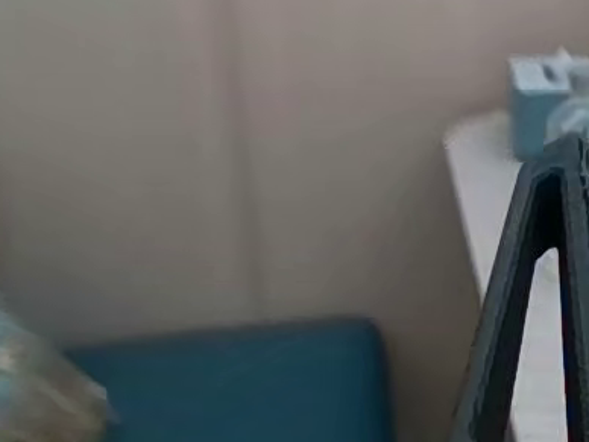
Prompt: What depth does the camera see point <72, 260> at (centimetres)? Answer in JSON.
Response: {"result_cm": 151}

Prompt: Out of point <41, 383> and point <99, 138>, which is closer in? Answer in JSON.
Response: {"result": "point <41, 383>"}

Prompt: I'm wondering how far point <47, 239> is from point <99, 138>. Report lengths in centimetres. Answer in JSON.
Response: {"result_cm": 17}

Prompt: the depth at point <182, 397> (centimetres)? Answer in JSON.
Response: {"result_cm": 136}

